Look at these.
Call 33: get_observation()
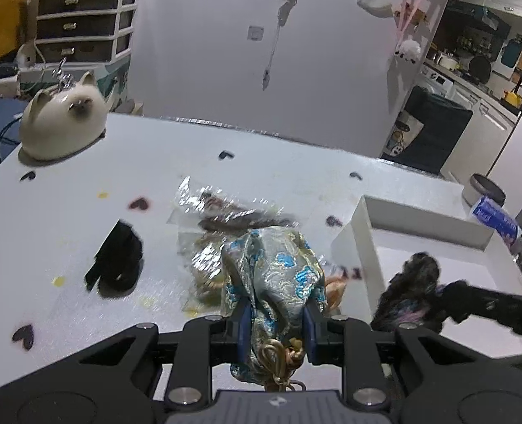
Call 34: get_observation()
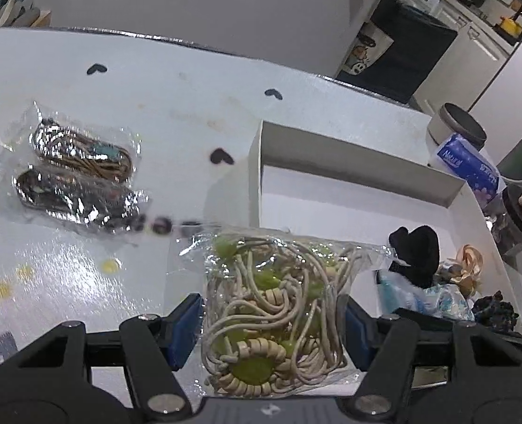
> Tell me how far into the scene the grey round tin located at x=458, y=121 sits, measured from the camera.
~22.2 inches
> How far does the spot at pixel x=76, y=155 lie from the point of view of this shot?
~12.1 inches
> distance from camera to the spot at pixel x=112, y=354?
~3.5 inches
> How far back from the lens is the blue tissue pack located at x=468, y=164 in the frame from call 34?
~19.0 inches
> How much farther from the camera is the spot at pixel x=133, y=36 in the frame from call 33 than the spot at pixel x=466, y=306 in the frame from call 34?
28.9 inches
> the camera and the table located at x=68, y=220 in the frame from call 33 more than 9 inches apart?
yep
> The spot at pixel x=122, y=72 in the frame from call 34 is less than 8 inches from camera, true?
nope
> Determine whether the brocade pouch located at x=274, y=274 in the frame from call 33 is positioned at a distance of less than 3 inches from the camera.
nope
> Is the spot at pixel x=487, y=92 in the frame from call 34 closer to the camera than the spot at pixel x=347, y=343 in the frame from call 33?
nope
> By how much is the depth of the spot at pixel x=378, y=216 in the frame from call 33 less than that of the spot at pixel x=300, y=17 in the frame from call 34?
22.4 inches
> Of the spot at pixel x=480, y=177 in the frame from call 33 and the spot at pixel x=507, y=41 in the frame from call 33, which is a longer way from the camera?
the spot at pixel x=507, y=41 in the frame from call 33
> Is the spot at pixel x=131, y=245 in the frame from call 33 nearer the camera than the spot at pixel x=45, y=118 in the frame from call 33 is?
yep
